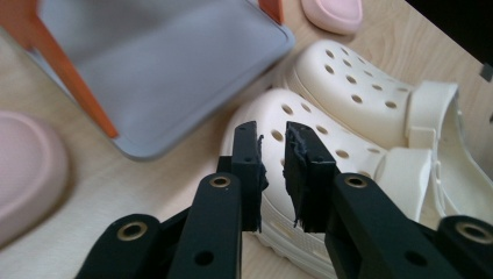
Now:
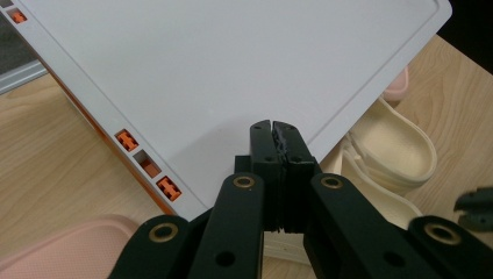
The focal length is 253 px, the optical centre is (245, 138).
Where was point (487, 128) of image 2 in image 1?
[432, 69]
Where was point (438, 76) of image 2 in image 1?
[390, 21]
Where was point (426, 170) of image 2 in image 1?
hidden
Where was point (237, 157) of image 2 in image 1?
on the gripper
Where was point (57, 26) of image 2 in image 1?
out of view
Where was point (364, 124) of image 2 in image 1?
hidden
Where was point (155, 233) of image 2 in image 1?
on the gripper
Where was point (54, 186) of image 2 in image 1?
out of view
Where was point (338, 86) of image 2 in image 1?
out of view
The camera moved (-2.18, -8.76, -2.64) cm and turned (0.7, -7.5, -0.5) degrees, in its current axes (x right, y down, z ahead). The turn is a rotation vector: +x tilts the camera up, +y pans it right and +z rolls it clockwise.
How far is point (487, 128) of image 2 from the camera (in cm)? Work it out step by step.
Same point in image 1: (432, 69)
Lens distortion: small
With the camera's turn undone = (432, 69) rotated by (-0.7, 7.5, 0.5) degrees = (489, 66)
Parallax in y = 66 - 128 = -62 px
Pixels from centre = 66 - 138 = -72 px
Depth = (focal length * move down - pixels from centre * move ahead) / parallax = (253 * (-8.76) - (-72) * (-2.64)) / (-62) = (-2216.28 - 190.08) / (-62) = -2406.36 / (-62) = 38.8 cm
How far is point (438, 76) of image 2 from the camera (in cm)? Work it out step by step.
Same point in image 1: (390, 21)
Lens distortion: small
With the camera's turn undone = (390, 21) rotated by (-0.7, 7.5, 0.5) degrees = (438, 16)
Parallax in y = 16 - 76 = -60 px
Pixels from centre = 16 - 138 = -122 px
Depth = (focal length * move down - pixels from centre * move ahead) / parallax = (253 * (-8.76) - (-122) * (-2.64)) / (-60) = (-2216.28 - 322.08) / (-60) = -2538.36 / (-60) = 42.3 cm
